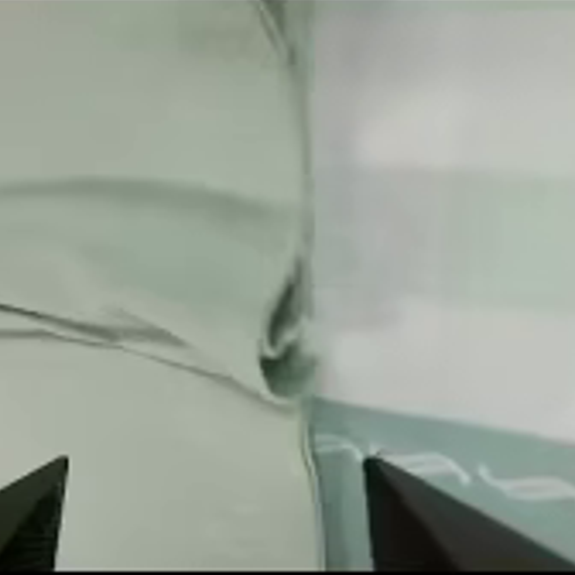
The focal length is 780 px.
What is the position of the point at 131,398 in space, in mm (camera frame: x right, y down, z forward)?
(-61, 44, 303)

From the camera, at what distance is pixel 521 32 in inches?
7.95

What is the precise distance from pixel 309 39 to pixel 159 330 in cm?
11.7

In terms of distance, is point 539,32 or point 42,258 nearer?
point 539,32

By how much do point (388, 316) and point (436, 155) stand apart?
0.054 m

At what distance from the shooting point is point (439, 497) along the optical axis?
169 millimetres

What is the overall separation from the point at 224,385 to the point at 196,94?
10.3 cm

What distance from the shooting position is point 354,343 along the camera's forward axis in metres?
0.261

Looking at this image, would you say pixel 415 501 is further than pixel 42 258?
No

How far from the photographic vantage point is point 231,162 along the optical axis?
25.1cm

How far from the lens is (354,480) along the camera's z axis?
0.283m

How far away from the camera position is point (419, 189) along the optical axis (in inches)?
9.02

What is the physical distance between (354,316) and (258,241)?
40mm

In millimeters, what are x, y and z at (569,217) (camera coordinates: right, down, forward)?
(74, -18, 216)

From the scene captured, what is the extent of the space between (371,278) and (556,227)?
0.182 ft

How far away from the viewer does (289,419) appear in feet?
0.915

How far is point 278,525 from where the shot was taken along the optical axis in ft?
0.992

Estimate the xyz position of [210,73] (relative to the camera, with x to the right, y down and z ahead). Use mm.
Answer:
(-23, -65, 240)

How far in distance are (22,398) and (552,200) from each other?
22.6cm

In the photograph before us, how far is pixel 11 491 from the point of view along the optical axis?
0.528ft
